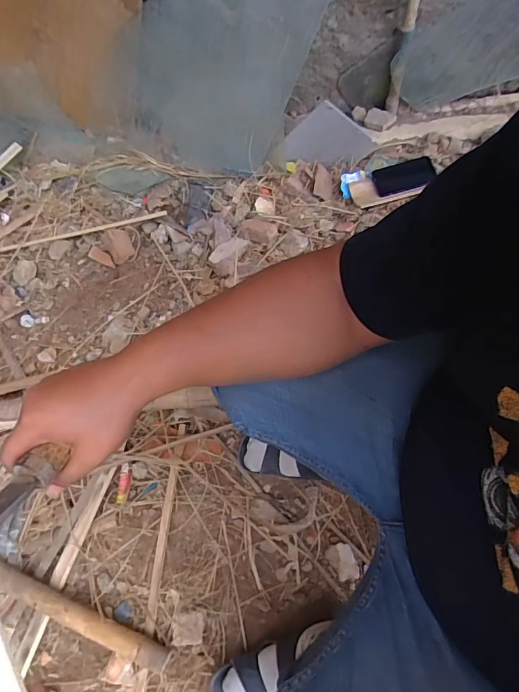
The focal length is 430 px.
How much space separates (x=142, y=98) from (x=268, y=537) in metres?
1.054

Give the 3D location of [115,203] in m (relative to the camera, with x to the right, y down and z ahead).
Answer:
(-0.349, -0.344, 1.036)

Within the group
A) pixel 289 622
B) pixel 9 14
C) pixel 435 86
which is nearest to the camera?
pixel 289 622

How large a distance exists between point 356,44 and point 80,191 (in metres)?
0.733

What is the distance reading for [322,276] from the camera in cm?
39.3

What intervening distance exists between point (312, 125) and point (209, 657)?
1.056m

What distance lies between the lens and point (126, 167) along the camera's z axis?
1078mm

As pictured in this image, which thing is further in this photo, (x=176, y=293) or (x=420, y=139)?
(x=420, y=139)

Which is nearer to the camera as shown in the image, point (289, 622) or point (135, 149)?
point (289, 622)

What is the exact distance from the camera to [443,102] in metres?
1.051

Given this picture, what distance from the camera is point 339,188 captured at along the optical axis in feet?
3.434

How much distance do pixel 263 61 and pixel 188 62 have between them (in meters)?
0.176

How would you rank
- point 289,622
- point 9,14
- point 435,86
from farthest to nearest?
point 435,86
point 9,14
point 289,622

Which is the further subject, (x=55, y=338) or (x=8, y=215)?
(x=8, y=215)

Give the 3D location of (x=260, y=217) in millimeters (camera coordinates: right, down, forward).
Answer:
(2, -305, 1019)

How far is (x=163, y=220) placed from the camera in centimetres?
105.4

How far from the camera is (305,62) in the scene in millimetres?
981

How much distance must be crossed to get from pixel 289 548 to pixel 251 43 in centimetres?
103.7

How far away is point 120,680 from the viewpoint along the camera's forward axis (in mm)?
674

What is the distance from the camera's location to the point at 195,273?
3.131ft

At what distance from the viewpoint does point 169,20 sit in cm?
91.5

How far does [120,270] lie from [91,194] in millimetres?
213

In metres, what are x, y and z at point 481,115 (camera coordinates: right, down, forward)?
(0.541, -0.562, 1.043)
